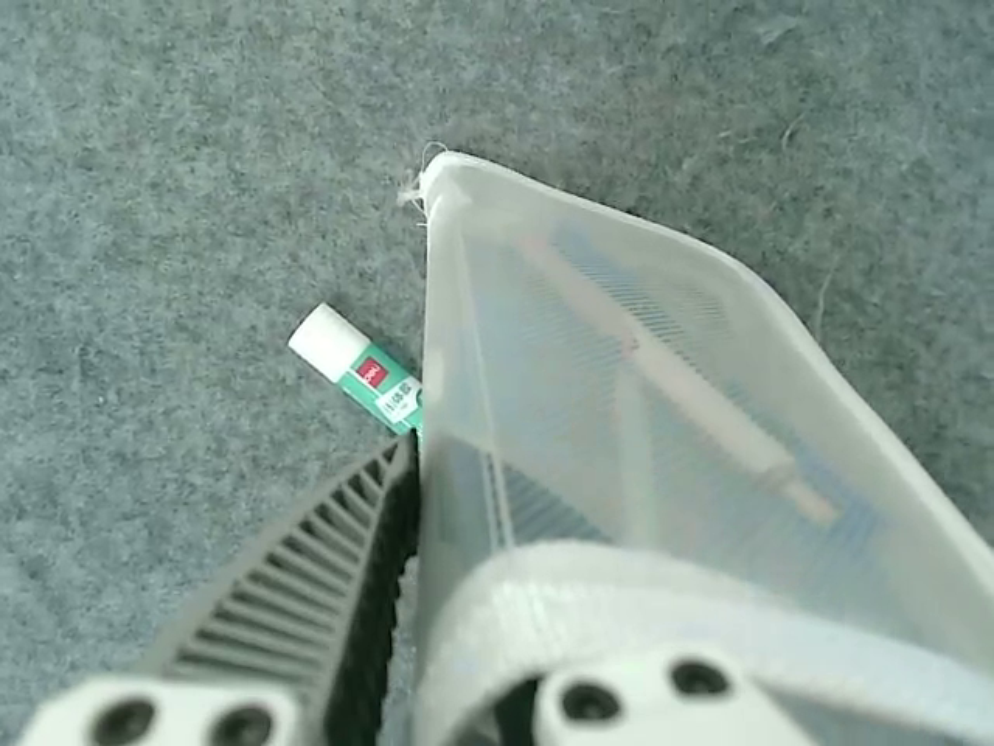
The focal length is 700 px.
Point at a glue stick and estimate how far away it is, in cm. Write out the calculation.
Pixel: (326, 341)
Opposite edges: (346, 394), (381, 350)
Size in pixels = √((381 − 346)² + (394 − 350)²) = 56 px
True size ≈ 1.9 cm
Depth = focal length × true size ÷ size in pixels = 700 × 1.9 ÷ 56 = 23.8 cm
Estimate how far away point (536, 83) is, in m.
0.255
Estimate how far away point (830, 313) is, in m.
0.275
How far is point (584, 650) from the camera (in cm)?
8.0
